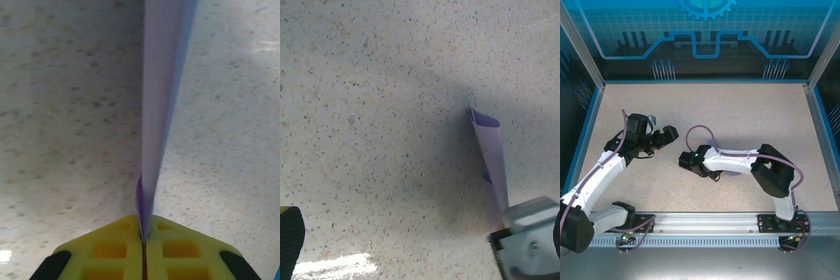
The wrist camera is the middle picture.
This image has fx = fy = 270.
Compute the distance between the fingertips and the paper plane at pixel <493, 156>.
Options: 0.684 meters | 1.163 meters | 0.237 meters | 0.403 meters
0.237 meters
